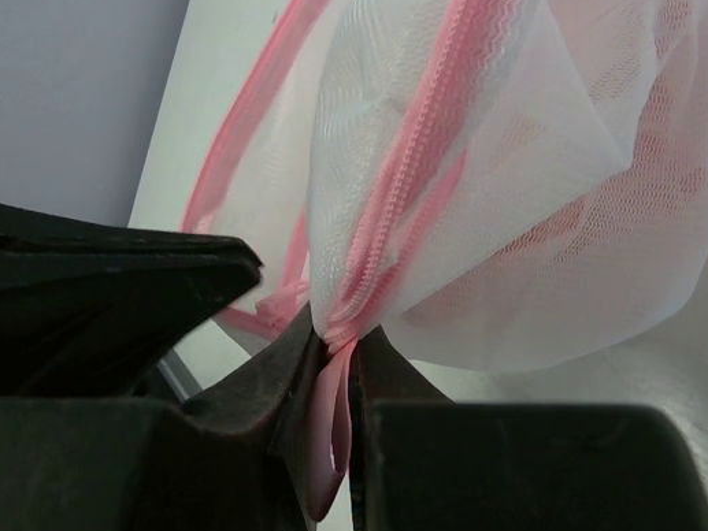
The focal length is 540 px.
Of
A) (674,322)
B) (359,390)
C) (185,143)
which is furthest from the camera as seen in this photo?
(185,143)

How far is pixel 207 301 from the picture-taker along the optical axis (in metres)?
0.161

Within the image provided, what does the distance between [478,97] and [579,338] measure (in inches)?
4.10

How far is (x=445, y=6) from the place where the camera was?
0.306 feet

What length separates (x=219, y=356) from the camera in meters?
0.423

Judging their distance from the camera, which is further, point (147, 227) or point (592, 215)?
point (147, 227)

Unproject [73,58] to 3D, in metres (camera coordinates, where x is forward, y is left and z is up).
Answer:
(0.597, 0.319, 0.235)

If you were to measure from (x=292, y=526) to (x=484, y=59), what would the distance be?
77 millimetres

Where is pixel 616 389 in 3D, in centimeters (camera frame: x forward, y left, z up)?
(19.8, -9.6, -4.6)

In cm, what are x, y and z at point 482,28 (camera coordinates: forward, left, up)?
(9.0, -2.2, 4.0)

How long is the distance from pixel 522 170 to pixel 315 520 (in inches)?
3.34

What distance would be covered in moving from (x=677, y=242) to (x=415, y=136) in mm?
105

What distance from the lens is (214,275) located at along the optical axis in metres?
0.158

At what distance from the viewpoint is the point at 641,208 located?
15.3cm

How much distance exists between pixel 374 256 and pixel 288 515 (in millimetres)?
51

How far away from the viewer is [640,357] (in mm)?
194

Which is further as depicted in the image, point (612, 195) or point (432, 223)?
point (612, 195)

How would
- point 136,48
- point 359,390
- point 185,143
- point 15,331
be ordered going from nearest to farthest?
point 359,390 < point 15,331 < point 185,143 < point 136,48

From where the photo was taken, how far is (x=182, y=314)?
160 mm

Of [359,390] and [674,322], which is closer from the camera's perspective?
[359,390]

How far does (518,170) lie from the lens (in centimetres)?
12.2

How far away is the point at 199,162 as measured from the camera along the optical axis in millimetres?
500

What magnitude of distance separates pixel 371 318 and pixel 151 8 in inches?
25.75
